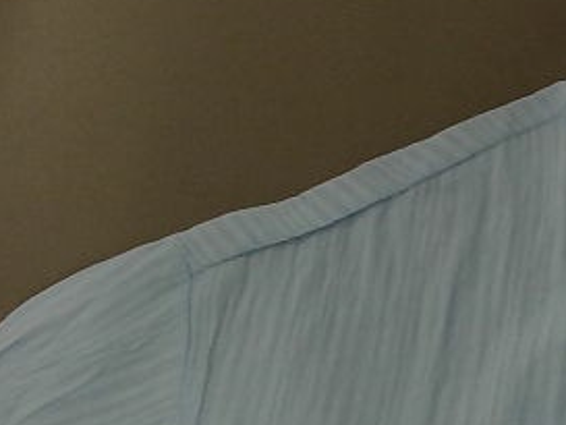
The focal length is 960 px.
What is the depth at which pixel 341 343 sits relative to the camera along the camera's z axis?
302 millimetres

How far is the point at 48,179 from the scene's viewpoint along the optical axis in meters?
0.360

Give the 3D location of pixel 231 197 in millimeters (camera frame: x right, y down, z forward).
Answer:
(-18, -5, 334)

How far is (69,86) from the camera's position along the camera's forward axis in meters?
0.371

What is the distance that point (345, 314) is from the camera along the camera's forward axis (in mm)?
305

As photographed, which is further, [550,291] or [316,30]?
[316,30]

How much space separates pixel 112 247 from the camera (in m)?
0.342

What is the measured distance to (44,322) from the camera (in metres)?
0.338

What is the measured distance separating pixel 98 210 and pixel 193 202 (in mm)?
36

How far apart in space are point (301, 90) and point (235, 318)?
84 mm

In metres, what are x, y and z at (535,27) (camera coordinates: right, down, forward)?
(0.085, -0.062, 0.317)

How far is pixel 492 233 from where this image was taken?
297 millimetres

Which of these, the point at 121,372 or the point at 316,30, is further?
the point at 316,30

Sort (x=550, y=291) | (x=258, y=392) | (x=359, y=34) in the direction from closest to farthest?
(x=550, y=291), (x=258, y=392), (x=359, y=34)

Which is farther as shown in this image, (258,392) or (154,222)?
(154,222)

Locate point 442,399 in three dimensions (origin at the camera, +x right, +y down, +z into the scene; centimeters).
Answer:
(4.8, 5.6, 28.4)

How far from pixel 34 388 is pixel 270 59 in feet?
0.457

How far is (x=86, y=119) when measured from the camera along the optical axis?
1.194 ft

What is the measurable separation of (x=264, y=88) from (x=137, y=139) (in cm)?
5.0

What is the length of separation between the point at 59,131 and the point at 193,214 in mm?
66

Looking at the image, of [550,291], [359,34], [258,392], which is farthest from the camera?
[359,34]

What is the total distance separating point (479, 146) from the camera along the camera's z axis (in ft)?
1.011

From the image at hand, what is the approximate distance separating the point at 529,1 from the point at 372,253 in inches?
4.02
